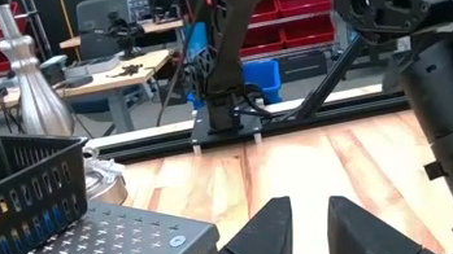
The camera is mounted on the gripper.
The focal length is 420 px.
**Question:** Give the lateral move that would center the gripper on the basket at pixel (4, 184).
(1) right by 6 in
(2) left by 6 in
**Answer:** 2

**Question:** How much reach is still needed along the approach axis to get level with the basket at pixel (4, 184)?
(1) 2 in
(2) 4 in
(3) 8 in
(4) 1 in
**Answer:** 2

